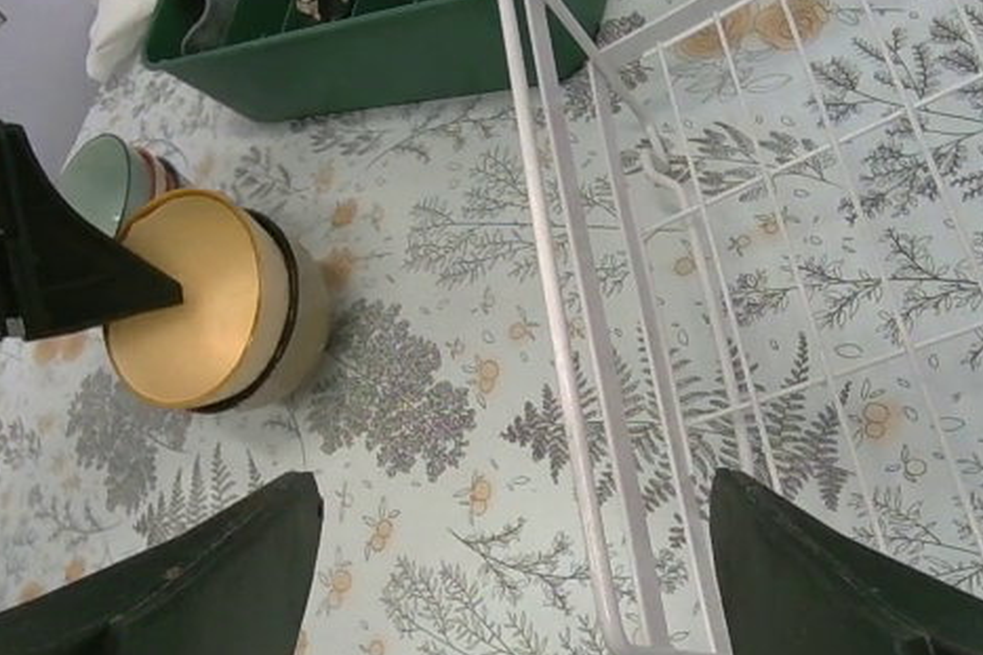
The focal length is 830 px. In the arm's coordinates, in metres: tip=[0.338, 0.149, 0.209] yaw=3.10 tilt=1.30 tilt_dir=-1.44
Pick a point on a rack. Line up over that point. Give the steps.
Rack: at (859, 302)
Spot straight below the gripper: (799, 602)
Offset right in the image ≈ 0.037 m
Offset up in the image ≈ 0.111 m
Image right, in the arm's axes = (cos(yaw), sin(yaw)) = (cos(3.10), sin(3.10)) = (-0.999, 0.042)
Image up, in the arm's axes = (-sin(yaw), cos(yaw)) = (-0.042, -0.999)
Move = offset right × image right + offset up × image up = 0.037 × (-0.999, 0.042) + 0.111 × (-0.042, -0.999) = (-0.042, -0.109) m
Goal = tip + move = (0.338, 0.149) + (-0.042, -0.109) = (0.296, 0.040) m
Length of the move = √((-0.042)² + (-0.109)²) = 0.117 m
Lined up already (within 0.02 m)? 0.117 ≥ 0.02, so no
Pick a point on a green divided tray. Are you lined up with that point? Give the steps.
Green divided tray: at (415, 43)
Spot straight below the gripper: (799, 602)
Offset right in the image ≈ -0.142 m
Offset up in the image ≈ 0.280 m
Image right, in the arm's axes = (cos(yaw), sin(yaw)) = (cos(3.10), sin(3.10)) = (-0.999, 0.042)
Image up, in the arm's axes = (-sin(yaw), cos(yaw)) = (-0.042, -0.999)
Move = offset right × image right + offset up × image up = -0.142 × (-0.999, 0.042) + 0.280 × (-0.042, -0.999) = (0.130, -0.286) m
Goal = tip + move = (0.338, 0.149) + (0.130, -0.286) = (0.468, -0.137) m
Length of the move = √(0.130² + (-0.286)²) = 0.314 m
Lined up (within 0.02 m)? 0.314 ≥ 0.02, so no
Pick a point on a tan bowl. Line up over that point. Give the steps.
Tan bowl: at (205, 352)
Spot straight below the gripper: (799, 602)
Offset right in the image ≈ -0.261 m
Offset up in the image ≈ 0.132 m
Image right, in the arm's axes = (cos(yaw), sin(yaw)) = (cos(3.10), sin(3.10)) = (-0.999, 0.042)
Image up, in the arm's axes = (-sin(yaw), cos(yaw)) = (-0.042, -0.999)
Move = offset right × image right + offset up × image up = -0.261 × (-0.999, 0.042) + 0.132 × (-0.042, -0.999) = (0.255, -0.143) m
Goal = tip + move = (0.338, 0.149) + (0.255, -0.143) = (0.593, 0.006) m
Length of the move = √(0.255² + (-0.143)²) = 0.292 m
Lined up already (within 0.02 m)? 0.292 ≥ 0.02, so no
